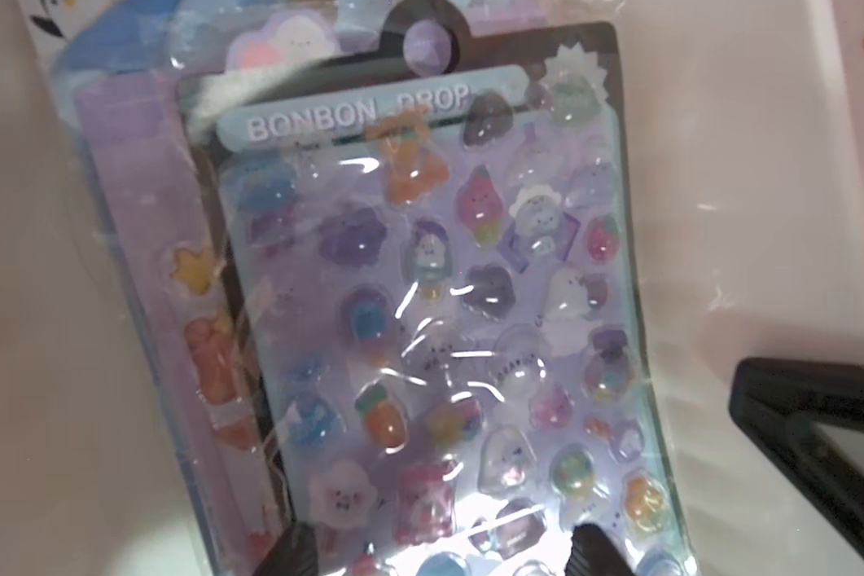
**Question:** Still short of the Bonbon Drop stickers @ x=440, y=322 after the jaws advance 3 cm straight ahead? True or false?
**Answer:** true

**Question:** As the gripper's camera sees it, which way, up or down, to aim at the Bonbon Drop stickers @ x=440, y=322?
**Answer:** up

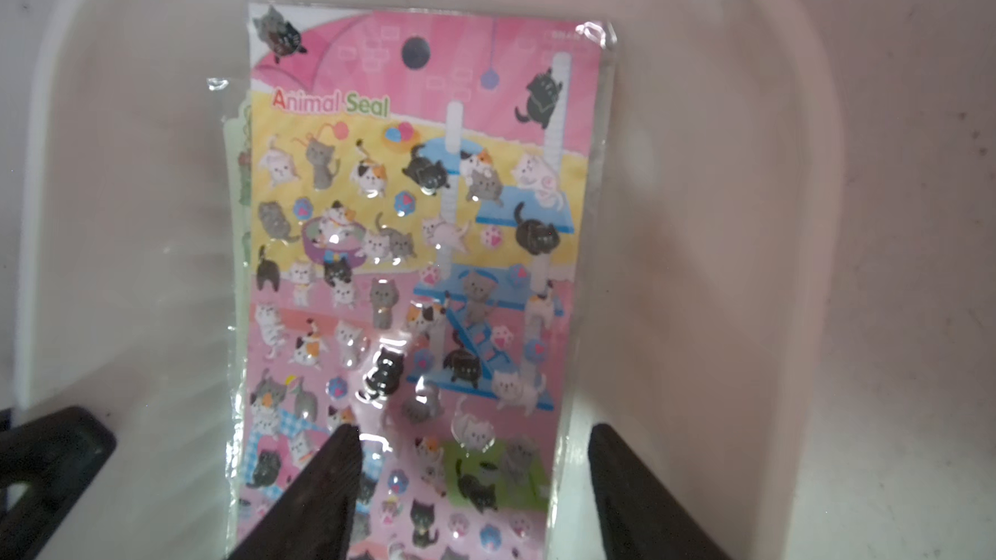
**Question:** Still short of the top sheet @ x=418, y=221 after the jaws advance 7.7 cm straight ahead? True or false?
**Answer:** false

**Question:** As the gripper's camera sees it, which way, up or down, to aim at the top sheet @ x=418, y=221?
**Answer:** up

